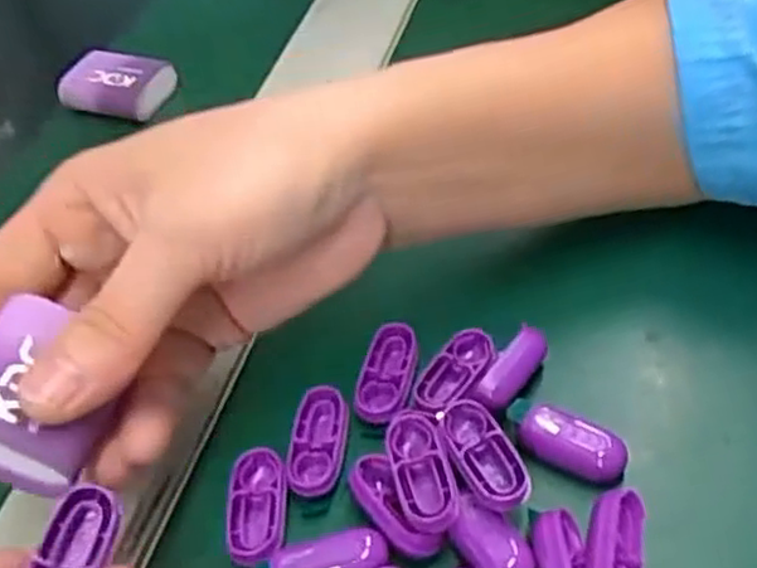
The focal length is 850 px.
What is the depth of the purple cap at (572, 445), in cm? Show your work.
Edges: (518, 420), (626, 470)
Actual size: about 3.5 cm
Size in the image = sqrt((626 - 518)^2 + (470 - 420)^2) = 119 px
Depth = focal length * actual size / size in the image = 850 * 3.5 / 119 = 25.0 cm
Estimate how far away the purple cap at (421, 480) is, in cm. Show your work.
Edges: (404, 410), (439, 534)
Actual size: about 3.6 cm
Size in the image = sqrt((439 - 404)^2 + (534 - 410)^2) = 129 px
Depth = focal length * actual size / size in the image = 850 * 3.6 / 129 = 23.7 cm
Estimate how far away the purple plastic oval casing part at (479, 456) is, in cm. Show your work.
Edges: (450, 406), (517, 507)
Actual size: about 3.4 cm
Size in the image = sqrt((517 - 450)^2 + (507 - 406)^2) = 121 px
Depth = focal length * actual size / size in the image = 850 * 3.4 / 121 = 23.9 cm
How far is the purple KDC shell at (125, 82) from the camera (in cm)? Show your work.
Edges: (63, 74), (172, 95)
Actual size: about 5.1 cm
Size in the image = sqrt((172 - 63)^2 + (95 - 74)^2) = 111 px
Depth = focal length * actual size / size in the image = 850 * 5.1 / 111 = 39.1 cm
